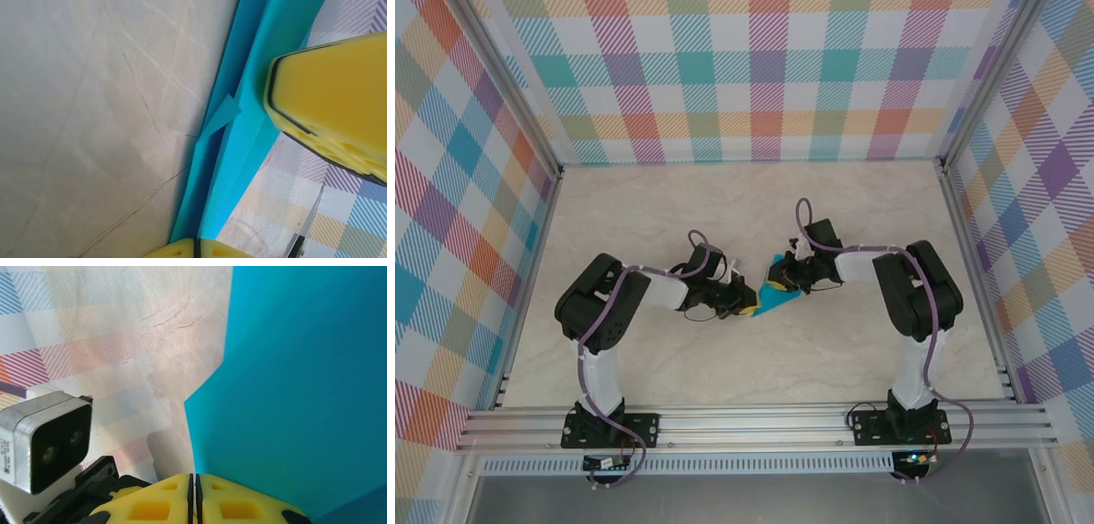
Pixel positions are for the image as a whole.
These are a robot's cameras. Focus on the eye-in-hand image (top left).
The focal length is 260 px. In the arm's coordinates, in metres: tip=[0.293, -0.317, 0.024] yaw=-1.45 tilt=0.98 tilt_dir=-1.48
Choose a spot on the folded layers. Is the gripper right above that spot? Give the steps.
Folded layers: at (251, 117)
Where the gripper would land: (183, 245)
Error right in the image ≈ 0.029 m
Error up in the image ≈ 0.045 m
Image right, in the arm's axes = (cos(yaw), sin(yaw)) = (cos(-1.45), sin(-1.45)) = (0.121, -0.993)
Image up, in the arm's axes = (-sin(yaw), cos(yaw)) = (0.993, 0.121)
Move = error right × image right + error up × image up = 0.029 × (0.121, -0.993) + 0.045 × (0.993, 0.121) = (0.048, -0.023) m
New position = tip + move = (0.293, -0.317) + (0.048, -0.023) = (0.341, -0.340) m
Length of the move = √(0.048² + (-0.023)²) = 0.053 m
Lined up (within 0.02 m)? 0.053 ≥ 0.02, so no
